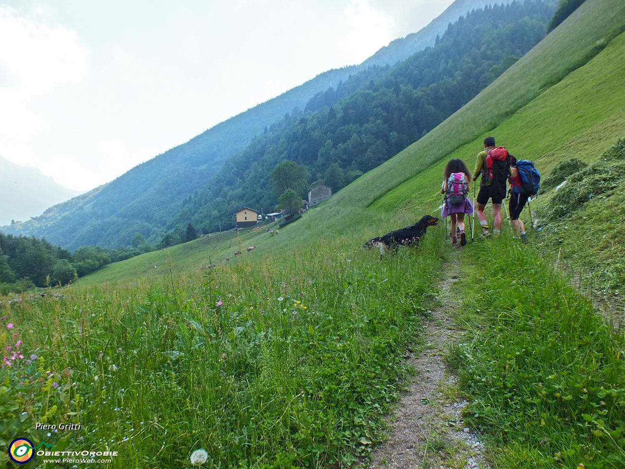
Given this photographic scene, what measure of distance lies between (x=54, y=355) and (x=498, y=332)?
498 centimetres

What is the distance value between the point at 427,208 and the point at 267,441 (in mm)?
18801

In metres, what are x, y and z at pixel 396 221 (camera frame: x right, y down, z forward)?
(4.64, -0.70, 16.11)

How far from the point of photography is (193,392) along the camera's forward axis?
277 cm

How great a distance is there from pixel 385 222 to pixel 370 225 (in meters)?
3.06

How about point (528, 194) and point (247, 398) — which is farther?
point (528, 194)

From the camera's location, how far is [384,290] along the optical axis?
17.8 ft

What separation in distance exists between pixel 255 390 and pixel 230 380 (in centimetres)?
27

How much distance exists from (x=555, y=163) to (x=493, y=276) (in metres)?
12.4

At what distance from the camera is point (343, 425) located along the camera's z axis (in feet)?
9.12

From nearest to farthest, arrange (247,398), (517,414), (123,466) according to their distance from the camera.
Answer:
1. (123,466)
2. (517,414)
3. (247,398)

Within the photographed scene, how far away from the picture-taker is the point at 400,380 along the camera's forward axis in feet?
11.3

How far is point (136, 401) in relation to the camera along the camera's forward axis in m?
2.59

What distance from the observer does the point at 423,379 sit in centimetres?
341

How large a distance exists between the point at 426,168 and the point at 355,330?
3034 cm

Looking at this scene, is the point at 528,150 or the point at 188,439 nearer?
the point at 188,439

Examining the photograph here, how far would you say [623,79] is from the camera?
59.6 ft

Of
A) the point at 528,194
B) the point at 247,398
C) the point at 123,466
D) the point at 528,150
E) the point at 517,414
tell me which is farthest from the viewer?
the point at 528,150

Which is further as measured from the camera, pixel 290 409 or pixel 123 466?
pixel 290 409

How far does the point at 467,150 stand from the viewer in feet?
88.2

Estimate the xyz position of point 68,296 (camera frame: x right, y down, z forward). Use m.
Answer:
(-6.16, 1.57, 7.40)

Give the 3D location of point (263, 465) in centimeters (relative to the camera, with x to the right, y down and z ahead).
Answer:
(-38, 182, 230)

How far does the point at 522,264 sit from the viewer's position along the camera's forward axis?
16.9ft
